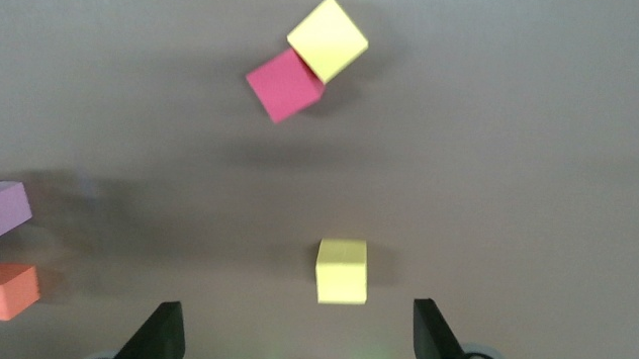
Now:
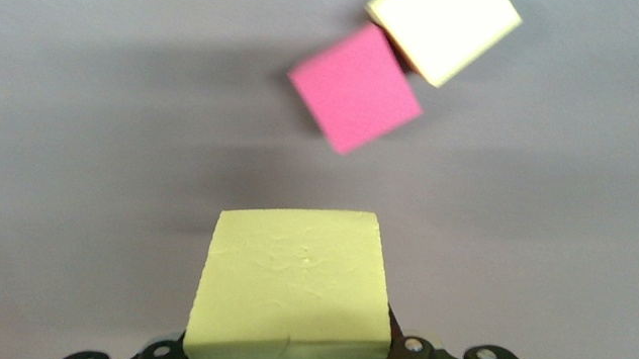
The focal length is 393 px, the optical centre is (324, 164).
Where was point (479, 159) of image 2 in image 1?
[375, 131]
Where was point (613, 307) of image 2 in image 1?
[477, 239]
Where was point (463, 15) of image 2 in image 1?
[338, 43]
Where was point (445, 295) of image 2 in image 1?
[361, 226]
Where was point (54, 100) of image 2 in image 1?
[111, 89]
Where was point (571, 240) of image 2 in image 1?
[442, 188]
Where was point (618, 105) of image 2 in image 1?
[460, 97]
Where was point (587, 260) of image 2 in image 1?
[455, 203]
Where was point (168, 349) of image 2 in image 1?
on the gripper
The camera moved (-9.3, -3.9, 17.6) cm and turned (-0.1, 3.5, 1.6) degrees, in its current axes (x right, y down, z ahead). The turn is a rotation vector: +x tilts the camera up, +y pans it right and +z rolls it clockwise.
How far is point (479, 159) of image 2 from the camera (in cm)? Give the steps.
Match in image 1: (375, 131)
Lens distortion: small
Without the rotation = (375, 131) rotated by (0.1, -3.5, -1.6) degrees = (350, 129)
Parallax in x = 350 - 479 = -129 px
Pixels from centre = 350 - 324 = 26 px
Depth = (focal length · move right - pixels from centre · move ahead) / parallax = (393 · (-9.3) - 26 · 17.6) / (-129) = (-3654.9 - 457.6) / (-129) = -4112.5 / (-129) = 31.9 cm
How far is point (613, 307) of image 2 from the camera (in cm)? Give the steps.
Match in image 1: (477, 239)
Lens distortion: small
Without the rotation = (477, 239) rotated by (0.1, -3.5, -1.6) degrees = (452, 233)
Parallax in x = 452 - 613 = -161 px
Pixels from centre = 452 - 324 = 128 px
Depth = (focal length · move right - pixels from centre · move ahead) / parallax = (393 · (-9.3) - 128 · 17.6) / (-161) = (-3654.9 - 2252.8) / (-161) = -5907.7 / (-161) = 36.7 cm
